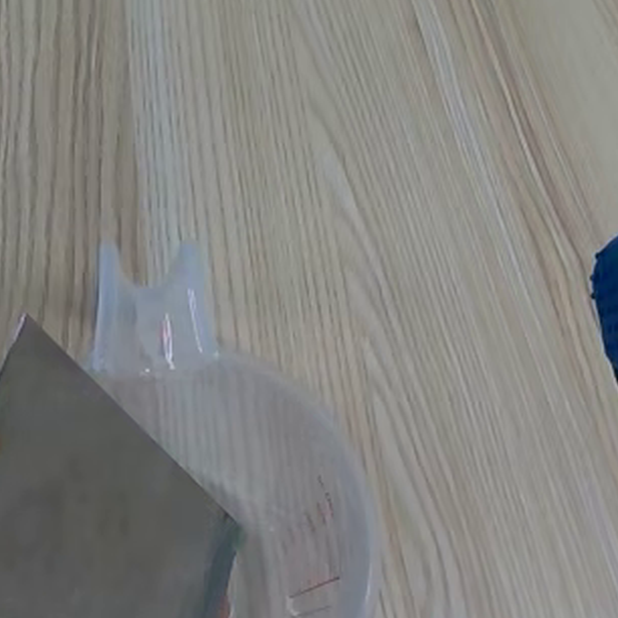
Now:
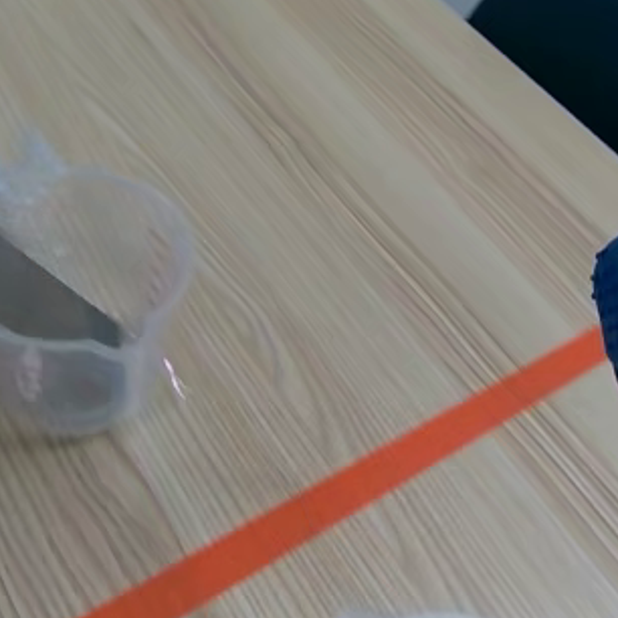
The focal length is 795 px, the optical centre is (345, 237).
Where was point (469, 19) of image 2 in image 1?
out of view
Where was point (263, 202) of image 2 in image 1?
[507, 362]
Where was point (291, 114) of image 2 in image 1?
[588, 217]
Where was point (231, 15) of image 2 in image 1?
[546, 29]
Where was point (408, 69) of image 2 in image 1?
out of view
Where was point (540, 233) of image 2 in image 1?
out of view
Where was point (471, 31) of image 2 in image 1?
out of view
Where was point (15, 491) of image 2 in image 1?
out of view
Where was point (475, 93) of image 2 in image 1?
out of view
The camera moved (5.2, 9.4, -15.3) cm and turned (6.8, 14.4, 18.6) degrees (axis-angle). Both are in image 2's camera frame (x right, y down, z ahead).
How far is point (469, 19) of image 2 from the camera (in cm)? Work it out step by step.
Match in image 1: out of view, so can't triangulate
Estimated depth ~ 65.7 cm
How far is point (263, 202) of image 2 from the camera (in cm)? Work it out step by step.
Match in image 1: (507, 362)
Lens distortion: small
Corrected for the turn = (507, 362) rotated by (-6.8, -14.4, -18.6) degrees = (356, 429)
Disparity in y = 429 - 202 = 227 px
Pixels from centre = 429 - 237 = 192 px
Depth = (focal length * move down - pixels from centre * move ahead) / disparity = (795 * 9.4 - 192 * (-15.3)) / 227 = (7473 - (-2937.6)) / 227 = 10410.6 / 227 = 45.9 cm
